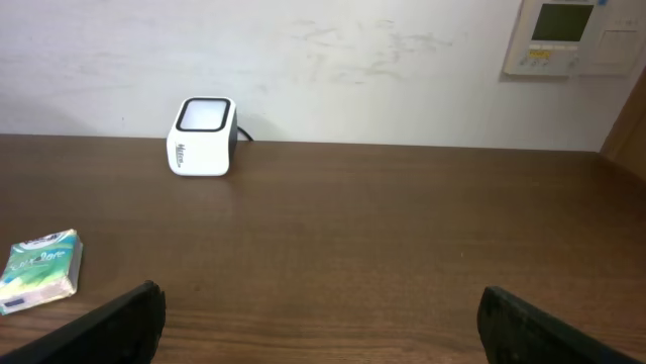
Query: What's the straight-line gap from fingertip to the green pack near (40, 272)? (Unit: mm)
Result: 315 mm.
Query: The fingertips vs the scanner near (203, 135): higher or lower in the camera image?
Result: Lower.
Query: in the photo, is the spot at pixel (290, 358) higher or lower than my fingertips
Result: Lower.
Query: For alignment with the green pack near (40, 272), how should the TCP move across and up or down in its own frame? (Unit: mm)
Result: Left by 248 mm, then down by 121 mm.
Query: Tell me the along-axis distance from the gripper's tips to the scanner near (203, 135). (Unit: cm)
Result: 38.7 cm.
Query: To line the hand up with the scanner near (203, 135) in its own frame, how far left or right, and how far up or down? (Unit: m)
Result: Left by 0.173 m, then down by 0.067 m.
